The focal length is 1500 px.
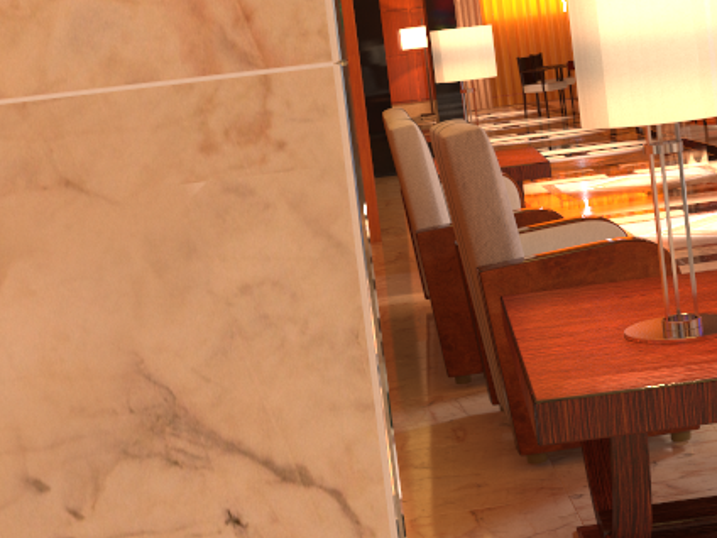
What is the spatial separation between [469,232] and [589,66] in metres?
1.23

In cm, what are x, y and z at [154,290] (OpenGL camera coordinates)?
(-21, -2, -159)

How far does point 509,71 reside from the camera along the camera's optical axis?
2557 cm

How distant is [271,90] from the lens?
1564 mm

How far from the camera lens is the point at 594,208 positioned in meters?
9.82

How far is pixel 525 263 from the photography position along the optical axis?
4100 millimetres

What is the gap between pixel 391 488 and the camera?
163cm

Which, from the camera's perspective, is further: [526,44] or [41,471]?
[526,44]

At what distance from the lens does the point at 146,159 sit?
157 centimetres

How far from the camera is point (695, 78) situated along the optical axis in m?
2.93

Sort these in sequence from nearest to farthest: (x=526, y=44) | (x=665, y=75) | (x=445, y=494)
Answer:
(x=665, y=75)
(x=445, y=494)
(x=526, y=44)

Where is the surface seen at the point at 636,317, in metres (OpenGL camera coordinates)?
(0.63, -0.11, -3.38)

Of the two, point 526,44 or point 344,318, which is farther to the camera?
point 526,44

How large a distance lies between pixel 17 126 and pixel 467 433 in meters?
3.24

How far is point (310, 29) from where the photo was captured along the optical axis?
1556mm

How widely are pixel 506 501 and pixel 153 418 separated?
2.45m

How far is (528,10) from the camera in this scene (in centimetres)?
2544

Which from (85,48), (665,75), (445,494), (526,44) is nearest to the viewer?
(85,48)

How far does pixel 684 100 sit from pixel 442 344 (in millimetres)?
2408

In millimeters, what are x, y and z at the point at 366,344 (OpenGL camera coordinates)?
(9, -79, -1603)

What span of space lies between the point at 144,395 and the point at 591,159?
12.1 m

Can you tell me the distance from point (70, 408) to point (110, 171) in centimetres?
25

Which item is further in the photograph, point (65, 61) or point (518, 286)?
point (518, 286)
